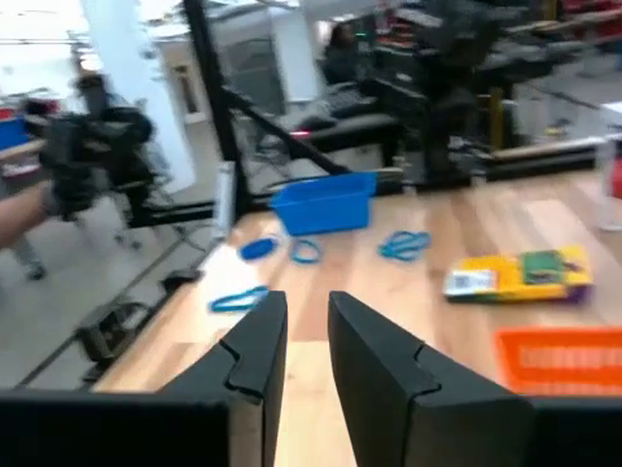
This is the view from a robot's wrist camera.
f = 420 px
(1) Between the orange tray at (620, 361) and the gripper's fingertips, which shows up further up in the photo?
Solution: The gripper's fingertips
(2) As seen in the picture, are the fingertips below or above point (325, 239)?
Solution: Below
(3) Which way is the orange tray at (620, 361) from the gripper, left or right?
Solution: Right
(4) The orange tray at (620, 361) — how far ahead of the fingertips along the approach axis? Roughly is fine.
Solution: 0.12 m
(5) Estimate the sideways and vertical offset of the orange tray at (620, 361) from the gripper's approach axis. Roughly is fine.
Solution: 0.20 m right, 0.10 m down
